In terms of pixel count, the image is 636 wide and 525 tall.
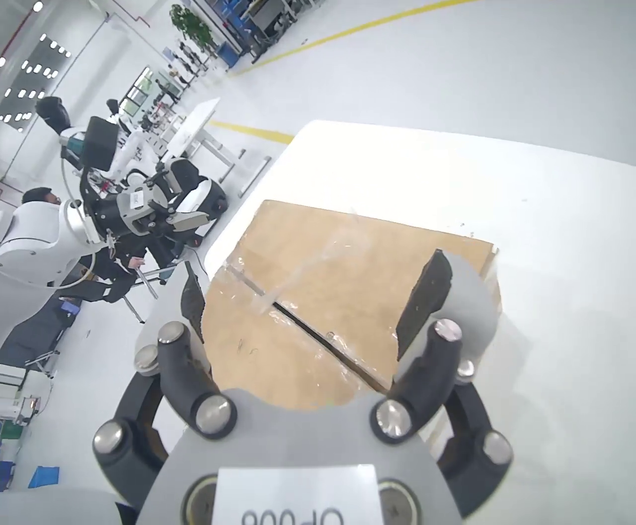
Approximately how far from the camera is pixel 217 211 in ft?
7.504

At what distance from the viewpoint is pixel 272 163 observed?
85.85 inches

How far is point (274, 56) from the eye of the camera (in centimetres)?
373.1

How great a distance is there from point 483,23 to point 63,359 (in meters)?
5.877

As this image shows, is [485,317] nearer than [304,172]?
Yes

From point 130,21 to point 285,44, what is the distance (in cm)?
366.1

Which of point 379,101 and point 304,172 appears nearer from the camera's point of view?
point 304,172

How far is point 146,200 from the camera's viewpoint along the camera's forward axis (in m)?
0.332

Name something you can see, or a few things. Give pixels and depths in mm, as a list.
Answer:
- box (349, 279): 214 mm

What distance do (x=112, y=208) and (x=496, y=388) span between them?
1.692 ft

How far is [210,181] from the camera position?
2.197 meters

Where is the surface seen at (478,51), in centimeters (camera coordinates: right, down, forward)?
(102.7, -120.1, 124.7)

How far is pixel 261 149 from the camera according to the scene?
2458 millimetres

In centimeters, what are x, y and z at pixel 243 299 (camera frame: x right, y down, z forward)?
(-7.7, 5.4, 29.9)

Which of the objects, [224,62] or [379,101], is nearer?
[379,101]

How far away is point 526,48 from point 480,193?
153.1 centimetres

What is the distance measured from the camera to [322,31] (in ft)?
9.677

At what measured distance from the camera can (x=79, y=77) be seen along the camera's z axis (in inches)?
175.88
